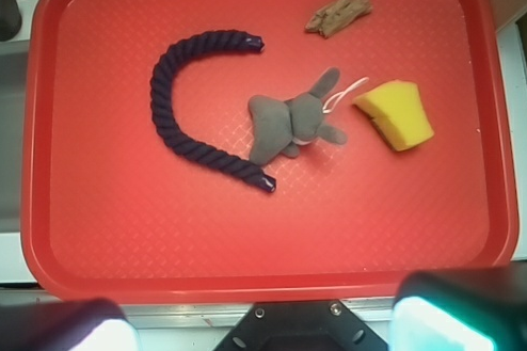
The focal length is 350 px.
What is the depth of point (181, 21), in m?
0.311
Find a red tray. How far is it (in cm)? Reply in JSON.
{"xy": [262, 248], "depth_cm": 29.3}
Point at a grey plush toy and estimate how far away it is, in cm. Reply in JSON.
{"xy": [289, 125], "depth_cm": 27.2}
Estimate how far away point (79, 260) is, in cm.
29.0
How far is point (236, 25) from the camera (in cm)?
31.2
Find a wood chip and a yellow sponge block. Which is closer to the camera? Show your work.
Wood chip: pixel (338, 14), depth ≈ 30.4 cm
Yellow sponge block: pixel (397, 114), depth ≈ 27.6 cm
Depths: 27.6 < 30.4
Answer: yellow sponge block
